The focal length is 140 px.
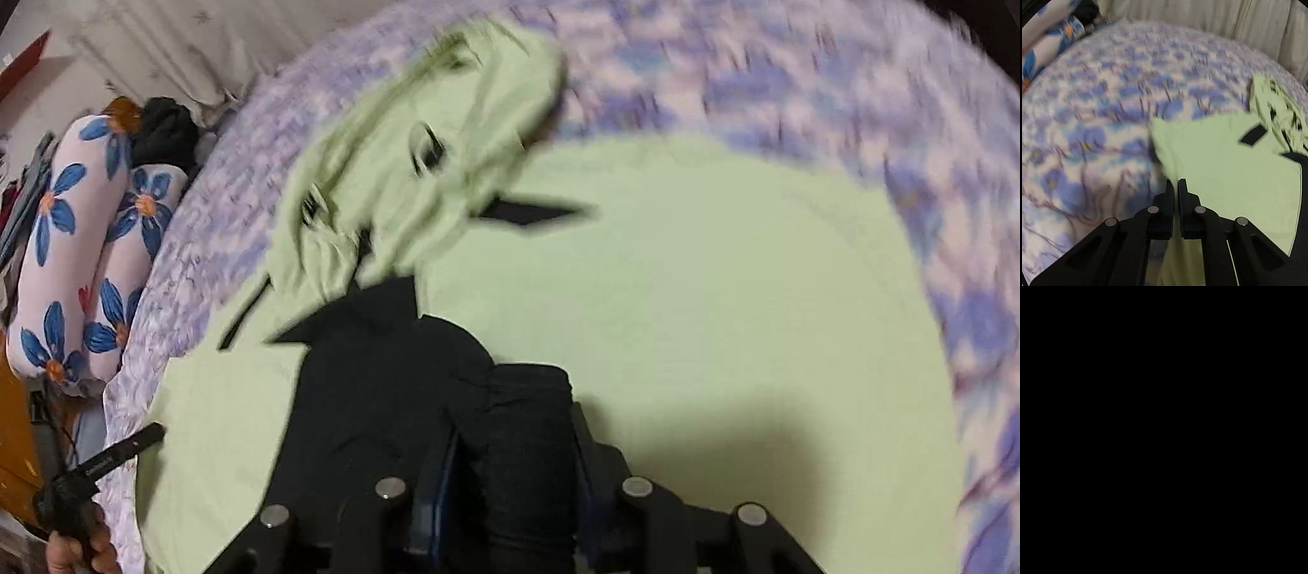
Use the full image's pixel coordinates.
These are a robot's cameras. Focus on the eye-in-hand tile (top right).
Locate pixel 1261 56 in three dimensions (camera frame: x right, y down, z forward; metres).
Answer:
(0.667, -0.632, 0.625)

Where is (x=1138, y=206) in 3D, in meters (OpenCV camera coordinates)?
(-0.029, 0.068, 0.132)

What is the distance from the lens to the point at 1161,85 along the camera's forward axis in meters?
0.257

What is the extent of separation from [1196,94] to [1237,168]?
0.162m

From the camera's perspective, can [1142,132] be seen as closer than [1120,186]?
No

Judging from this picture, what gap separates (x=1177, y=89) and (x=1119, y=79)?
126mm

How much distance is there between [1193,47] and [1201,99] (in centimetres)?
30.7

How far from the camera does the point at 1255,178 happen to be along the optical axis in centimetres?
15.1

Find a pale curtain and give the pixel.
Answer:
(1195, 13)

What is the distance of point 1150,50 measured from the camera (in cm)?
34.8

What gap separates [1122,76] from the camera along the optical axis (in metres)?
0.264

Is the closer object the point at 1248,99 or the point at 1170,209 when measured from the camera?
the point at 1170,209

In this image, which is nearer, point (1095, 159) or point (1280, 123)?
point (1095, 159)

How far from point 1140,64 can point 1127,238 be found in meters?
0.345

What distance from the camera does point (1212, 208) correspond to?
12.9 cm

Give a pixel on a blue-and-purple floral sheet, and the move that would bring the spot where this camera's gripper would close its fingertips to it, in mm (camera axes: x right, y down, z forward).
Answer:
(1085, 136), offset (-121, -51, 41)

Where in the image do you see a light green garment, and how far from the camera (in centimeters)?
(1229, 167), 15.9 centimeters

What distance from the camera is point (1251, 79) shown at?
1.103 ft

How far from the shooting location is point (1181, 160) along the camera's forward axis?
15.8 cm

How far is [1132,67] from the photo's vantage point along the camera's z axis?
28.6 cm
